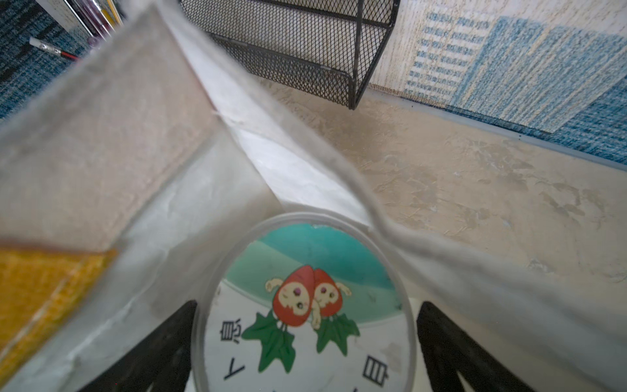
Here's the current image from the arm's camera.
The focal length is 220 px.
The range from the camera to the canvas bag near 102,136 is 6 cm.
Pixel 192,379 has a depth from the camera of 9 cm.
The straight-line distance between the canvas bag near 102,136 and pixel 192,379 is 9 cm.
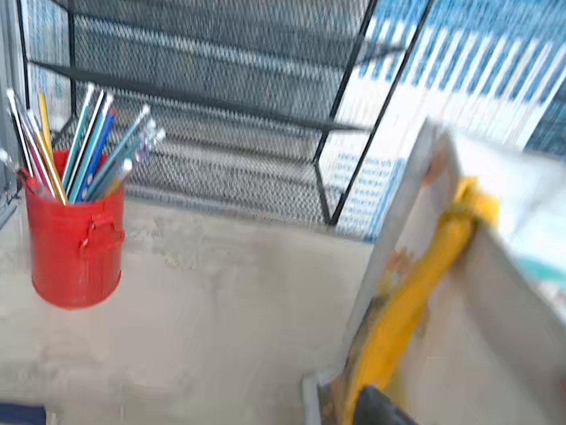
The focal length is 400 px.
The range from the camera to the bag near 505,374 is 16 cm.
The red pencil cup near 76,252 has a depth from the camera of 32 cm.
The straight-line distance between the yellow handle near 396,338 and the red pencil cup near 76,252 is 25 cm.
